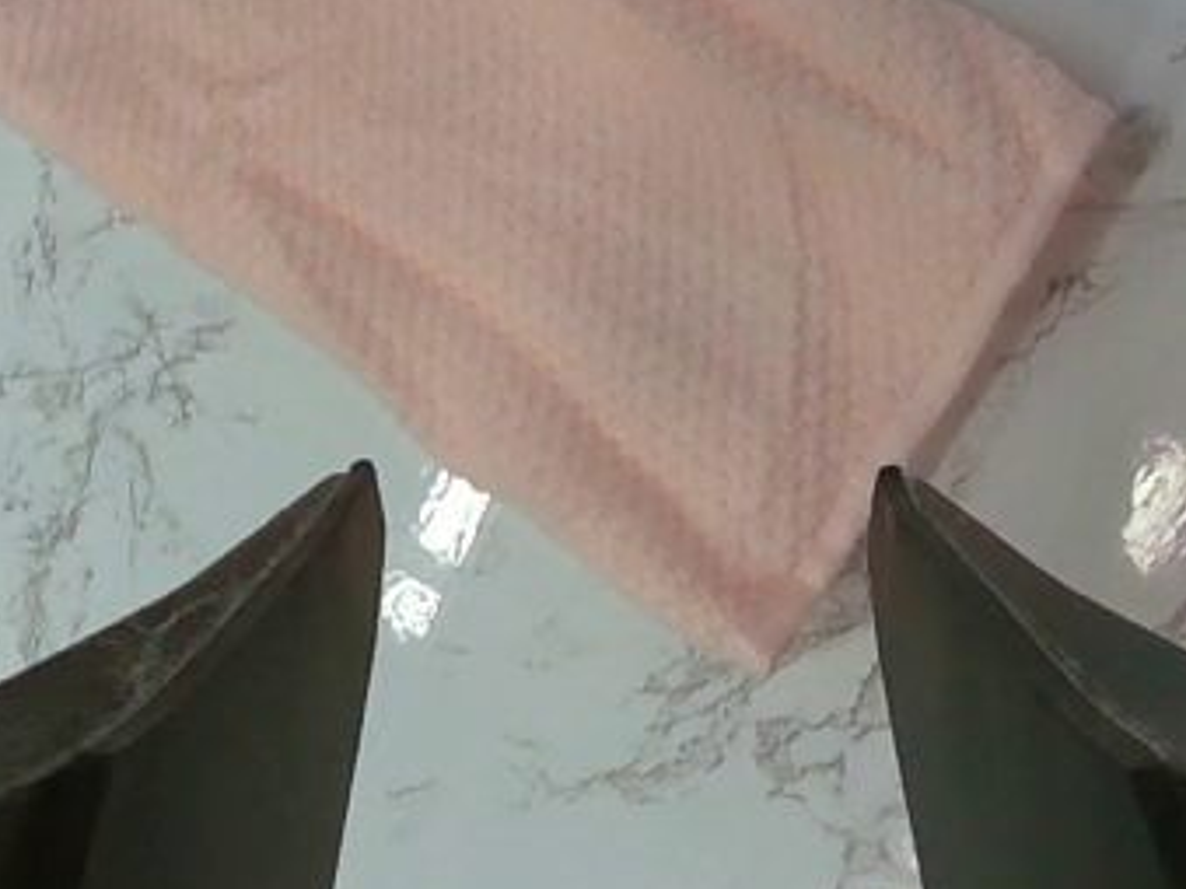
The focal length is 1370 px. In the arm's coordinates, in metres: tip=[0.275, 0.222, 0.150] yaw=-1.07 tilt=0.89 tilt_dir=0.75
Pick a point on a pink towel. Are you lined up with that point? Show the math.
Pink towel: pixel (669, 208)
Where the gripper would land if lowered vertically: (812, 412)
Gap right in the picture ~ -0.029 m
Gap up in the picture ~ 0.041 m
Picture right, in the arm's axes = (cos(yaw), sin(yaw)) = (cos(-1.07), sin(-1.07)) = (0.480, -0.877)
Picture up, in the arm's axes = (-sin(yaw), cos(yaw)) = (0.877, 0.480)
Move = gap right * picture right + gap up * picture up = -0.029 * (0.480, -0.877) + 0.041 * (0.877, 0.480) = (0.022, 0.045) m
New position = tip + move = (0.275, 0.222) + (0.022, 0.045) = (0.297, 0.267) m
Distance to move = sqrt(0.022**2 + 0.045**2) = 0.050 m
Lined up (within 0.02 m)? 0.050 >= 0.02, so no
